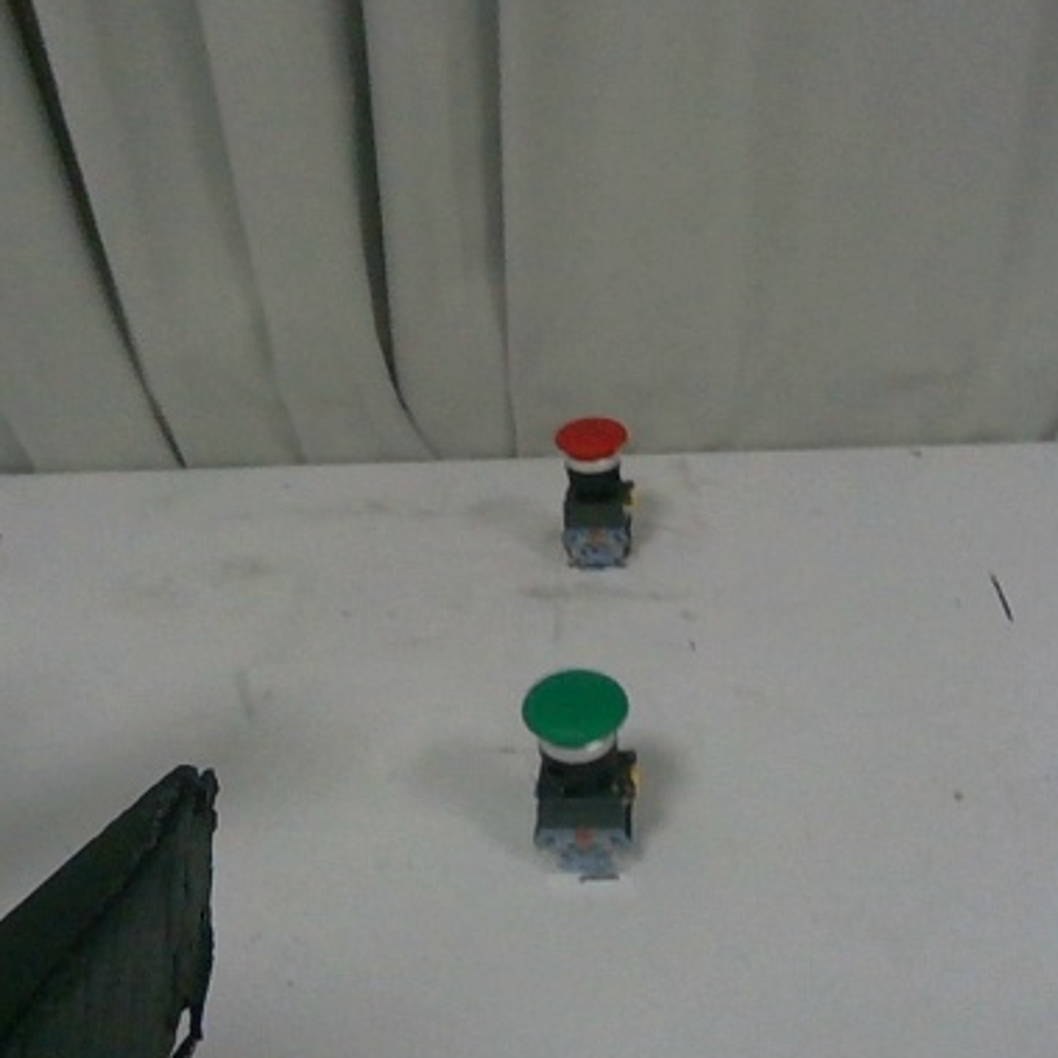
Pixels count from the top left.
[request] Given a 20 mm finger opening, is the green button at (576, 710) too wide?
[reply] yes
[request] where is the green button at (576, 710) relative to the red-capped button at (590, 439) in camera left/right, up/down, forward/back terms? (Unit: mm)
[reply] left 15 mm, down 111 mm, back 182 mm
